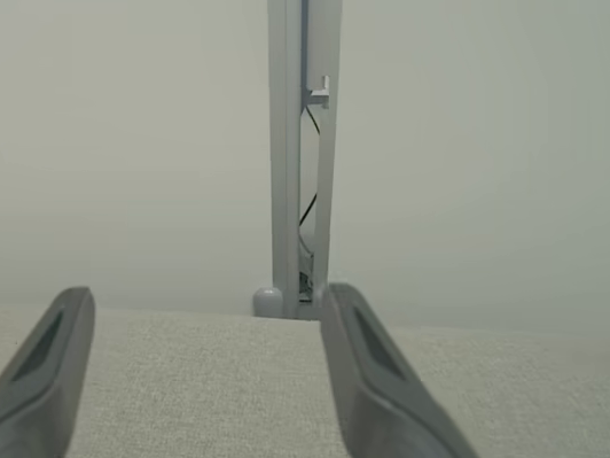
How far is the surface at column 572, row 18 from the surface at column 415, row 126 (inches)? 6.7 in
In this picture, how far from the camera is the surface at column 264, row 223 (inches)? 27.4 in
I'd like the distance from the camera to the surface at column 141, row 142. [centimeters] 65.1 cm
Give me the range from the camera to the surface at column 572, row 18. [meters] 0.602 m
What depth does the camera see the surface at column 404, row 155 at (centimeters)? 66.3 cm
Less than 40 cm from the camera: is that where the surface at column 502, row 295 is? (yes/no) no
